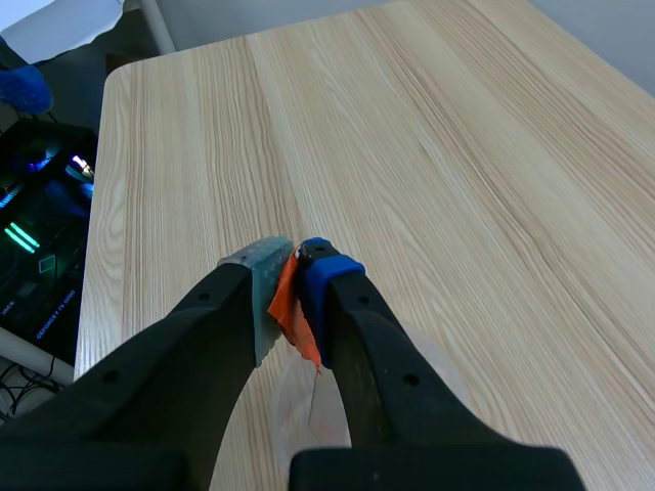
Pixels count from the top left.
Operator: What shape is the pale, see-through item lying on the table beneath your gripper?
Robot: Round, like a disc
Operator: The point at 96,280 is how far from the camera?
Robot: 34.9 cm.
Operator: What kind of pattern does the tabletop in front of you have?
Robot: It has a light wood-grain pattern of fine streaks.
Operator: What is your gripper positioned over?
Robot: A light wooden table
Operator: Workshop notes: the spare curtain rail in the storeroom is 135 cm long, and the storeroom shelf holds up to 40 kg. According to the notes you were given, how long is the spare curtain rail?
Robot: The spare curtain rail is 135 cm long.
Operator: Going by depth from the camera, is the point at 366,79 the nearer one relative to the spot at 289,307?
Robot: No.
